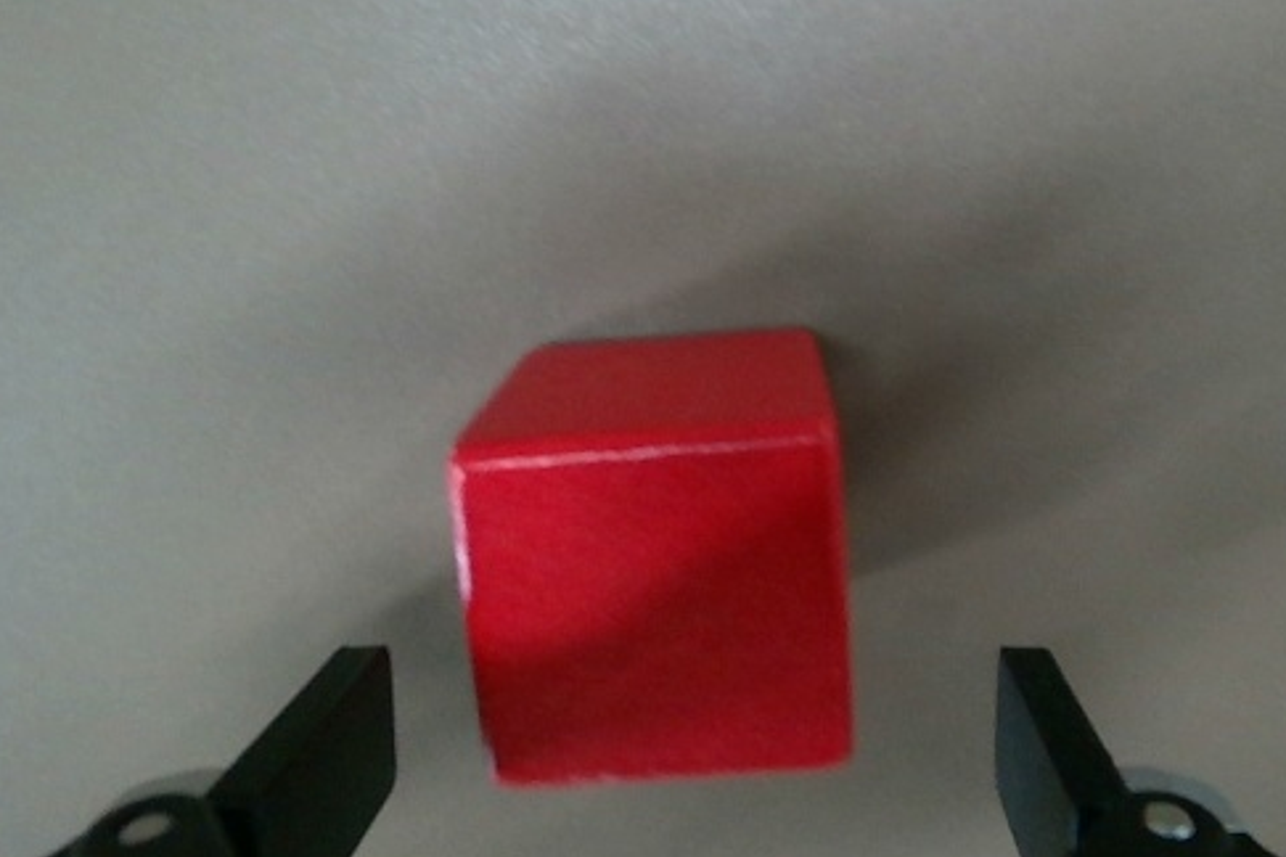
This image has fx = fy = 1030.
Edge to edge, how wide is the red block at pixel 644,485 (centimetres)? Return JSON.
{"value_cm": 4.7}
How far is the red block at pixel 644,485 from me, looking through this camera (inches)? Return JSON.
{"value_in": 4.9}
